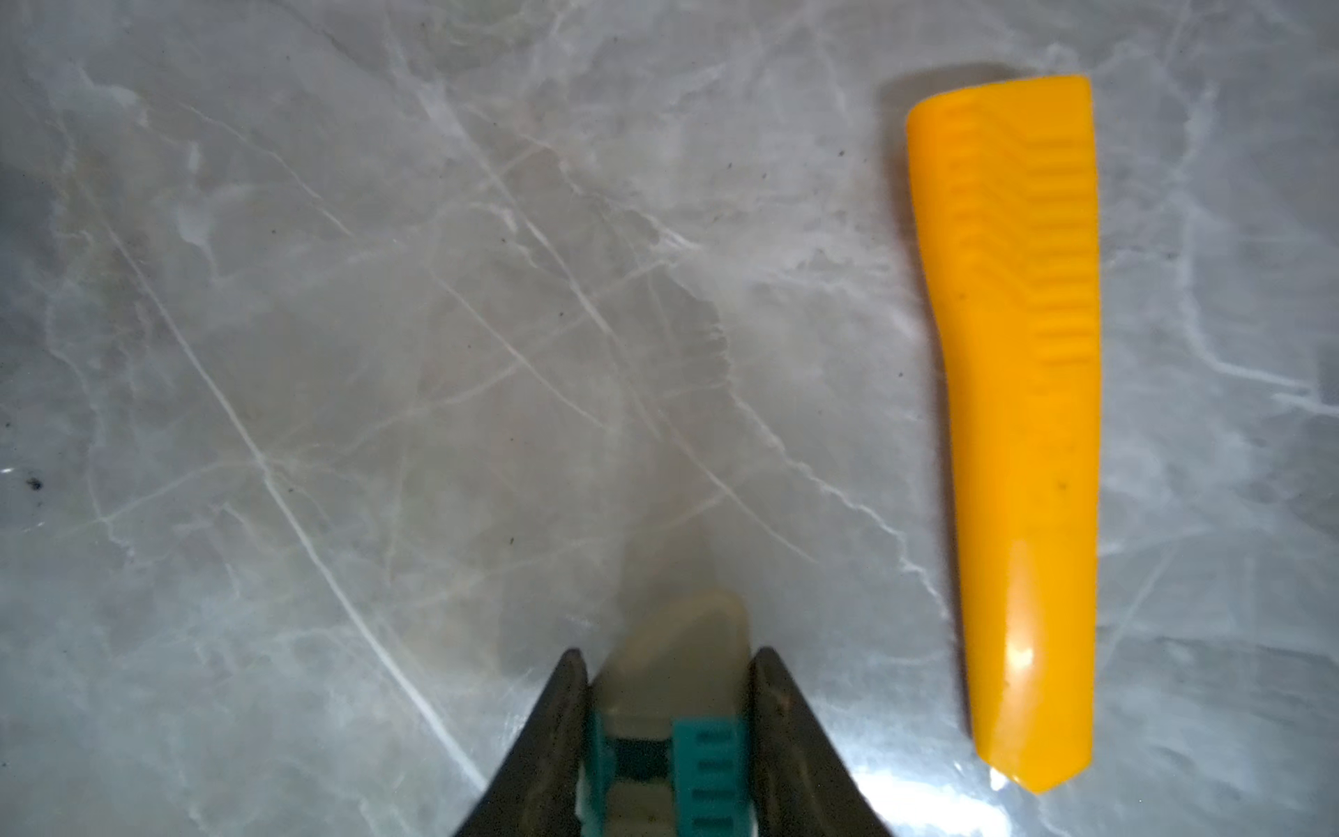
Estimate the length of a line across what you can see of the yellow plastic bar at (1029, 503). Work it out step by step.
True span ≈ 13.9 cm
Endpoints: (996, 84), (1052, 787)
Apparent span = √((1052 - 996)² + (787 - 84)²) = 705 px
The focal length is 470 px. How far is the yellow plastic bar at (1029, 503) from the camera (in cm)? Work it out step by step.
Distance = focal length × true span / apparent span = 470 × 13.9 / 705 = 9.3 cm
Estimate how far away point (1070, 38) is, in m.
0.109
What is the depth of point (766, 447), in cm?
11.3
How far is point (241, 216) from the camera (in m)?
0.126
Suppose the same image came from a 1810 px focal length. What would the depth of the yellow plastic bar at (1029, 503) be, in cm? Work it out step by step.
Distance = focal length × true span / apparent span = 1810 × 13.9 / 705 = 35.7 cm
